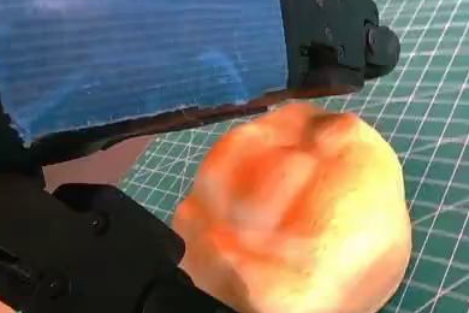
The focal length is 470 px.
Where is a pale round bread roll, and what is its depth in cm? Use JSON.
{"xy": [292, 222], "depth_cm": 12.7}
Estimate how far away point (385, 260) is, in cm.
13.0
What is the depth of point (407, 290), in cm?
14.6
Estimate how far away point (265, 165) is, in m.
0.136
